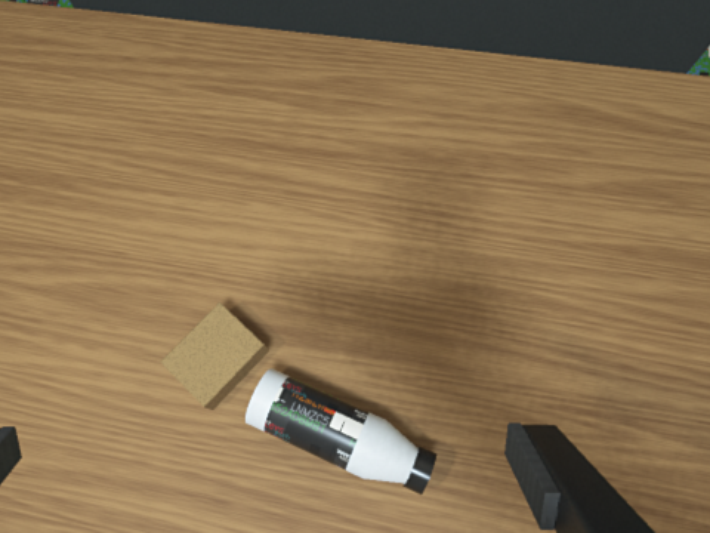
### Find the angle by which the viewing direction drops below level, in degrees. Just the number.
71

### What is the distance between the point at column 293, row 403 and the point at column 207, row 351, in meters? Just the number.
0.080

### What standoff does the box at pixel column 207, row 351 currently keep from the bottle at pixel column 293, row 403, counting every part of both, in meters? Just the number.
0.016

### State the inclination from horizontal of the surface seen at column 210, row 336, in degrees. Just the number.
0

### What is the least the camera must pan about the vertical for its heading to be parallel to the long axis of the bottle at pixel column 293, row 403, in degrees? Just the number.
65

